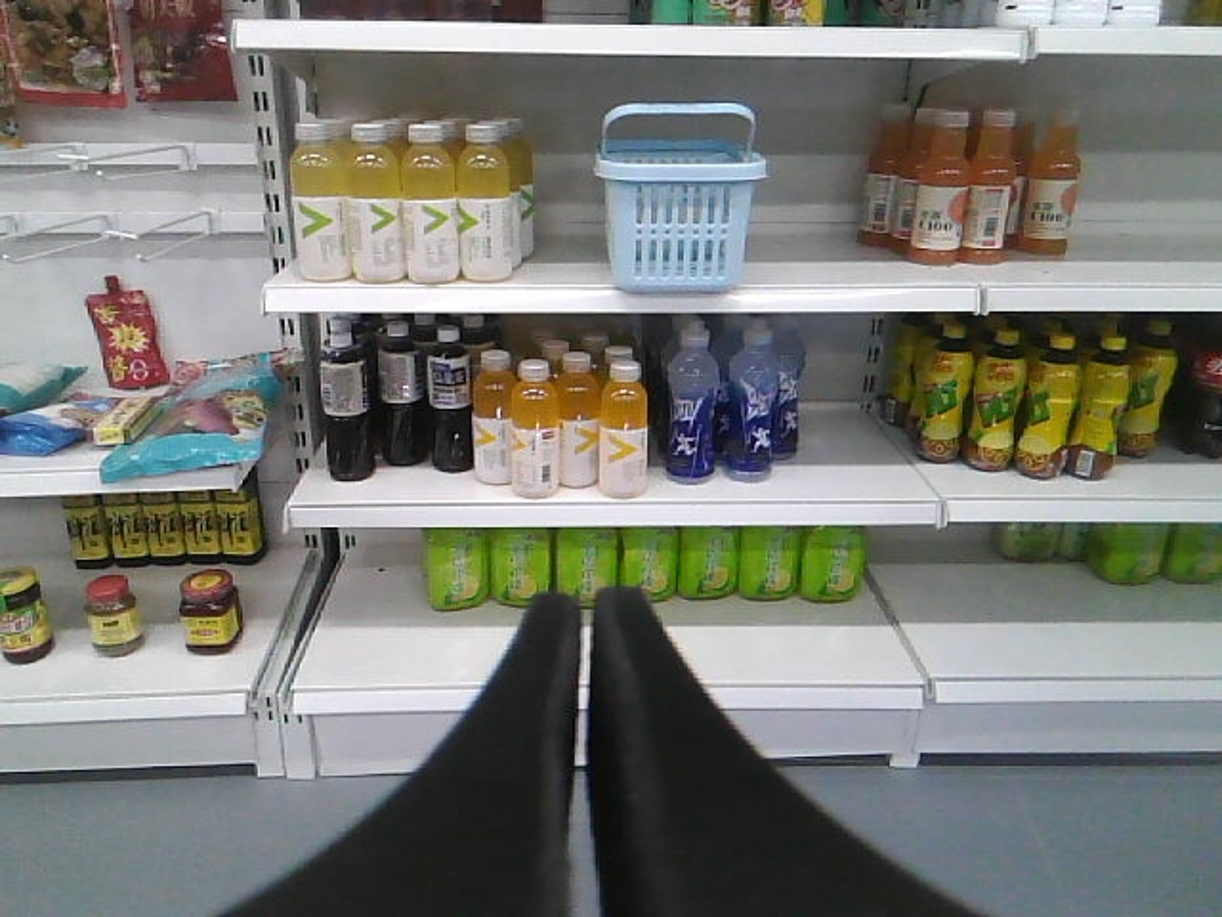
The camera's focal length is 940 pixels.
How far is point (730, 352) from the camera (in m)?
1.348
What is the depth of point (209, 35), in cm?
130.5
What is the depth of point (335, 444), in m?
1.315
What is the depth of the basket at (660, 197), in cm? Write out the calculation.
Real size ~ 17.4 cm
Endpoints: (604, 197), (753, 197)
Apparent size = 753 - 604 = 149 px
Depth = focal length * real size / apparent size = 940 * 17.4 / 149 = 109.8 cm
